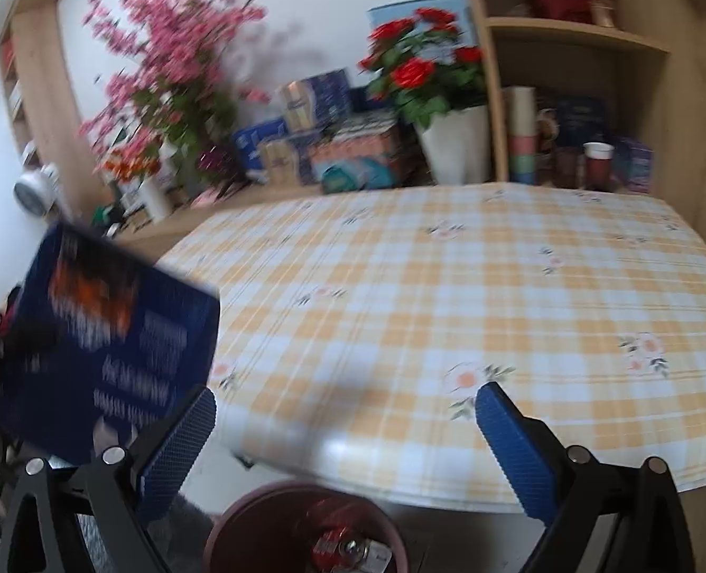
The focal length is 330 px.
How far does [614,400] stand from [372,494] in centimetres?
22.6

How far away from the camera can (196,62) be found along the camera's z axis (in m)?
0.816

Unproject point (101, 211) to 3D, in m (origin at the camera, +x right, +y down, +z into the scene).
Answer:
(-1.437, -0.446, 1.418)

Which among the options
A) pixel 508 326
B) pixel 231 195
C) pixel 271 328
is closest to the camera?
pixel 508 326

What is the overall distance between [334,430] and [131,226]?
1461mm

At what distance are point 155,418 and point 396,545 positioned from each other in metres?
0.291

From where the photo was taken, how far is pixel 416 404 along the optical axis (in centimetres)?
26.3

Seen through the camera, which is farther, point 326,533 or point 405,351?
point 326,533

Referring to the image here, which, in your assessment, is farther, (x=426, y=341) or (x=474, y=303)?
(x=474, y=303)

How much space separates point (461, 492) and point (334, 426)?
12.1 cm

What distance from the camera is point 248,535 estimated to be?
35.0 cm

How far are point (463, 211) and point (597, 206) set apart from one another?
0.275m

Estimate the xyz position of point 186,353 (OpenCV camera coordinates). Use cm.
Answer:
(-10.1, 4.0, 17.6)

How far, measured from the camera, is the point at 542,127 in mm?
645

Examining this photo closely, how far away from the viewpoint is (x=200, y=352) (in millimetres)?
181

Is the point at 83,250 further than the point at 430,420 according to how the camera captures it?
No

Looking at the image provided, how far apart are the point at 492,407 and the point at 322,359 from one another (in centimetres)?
24.8

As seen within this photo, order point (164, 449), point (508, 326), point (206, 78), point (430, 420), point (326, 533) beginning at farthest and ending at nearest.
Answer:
point (206, 78) > point (326, 533) > point (508, 326) > point (430, 420) > point (164, 449)

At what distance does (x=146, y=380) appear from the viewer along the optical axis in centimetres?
16.3

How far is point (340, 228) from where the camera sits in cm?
58.1

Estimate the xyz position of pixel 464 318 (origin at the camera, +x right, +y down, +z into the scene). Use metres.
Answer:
(0.118, 0.034, 0.332)

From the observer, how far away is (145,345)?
0.533ft

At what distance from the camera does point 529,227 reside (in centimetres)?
45.1
